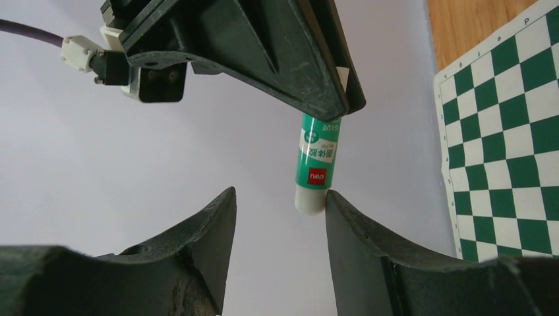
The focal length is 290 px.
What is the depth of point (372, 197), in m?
0.48
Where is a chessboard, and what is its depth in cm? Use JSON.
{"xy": [498, 85], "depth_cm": 36.9}
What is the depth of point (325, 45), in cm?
12.0
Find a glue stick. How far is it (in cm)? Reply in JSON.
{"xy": [319, 131], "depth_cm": 13.5}
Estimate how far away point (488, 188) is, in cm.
39.2
